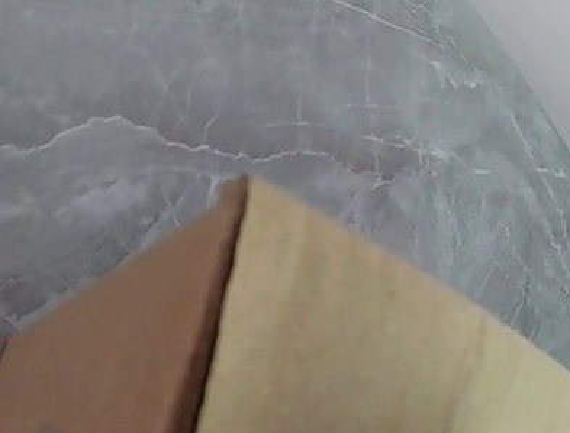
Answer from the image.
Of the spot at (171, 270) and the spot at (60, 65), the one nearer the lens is the spot at (171, 270).
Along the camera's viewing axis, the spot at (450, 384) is 10cm out.
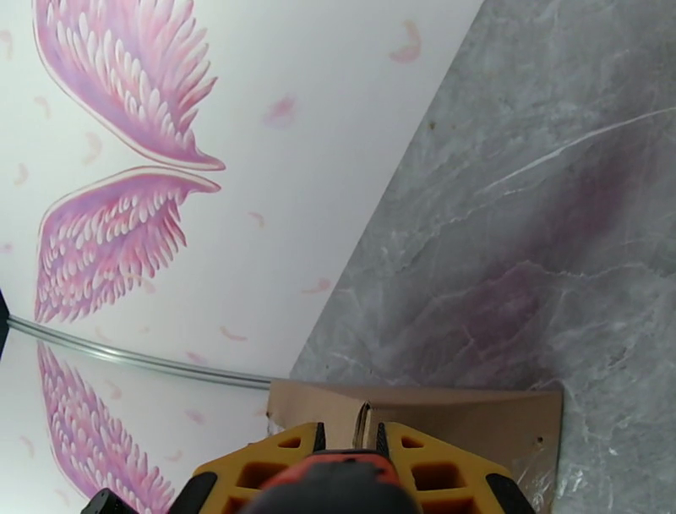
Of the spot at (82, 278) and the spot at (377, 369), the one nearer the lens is the spot at (377, 369).
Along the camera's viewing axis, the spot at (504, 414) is 18cm out.
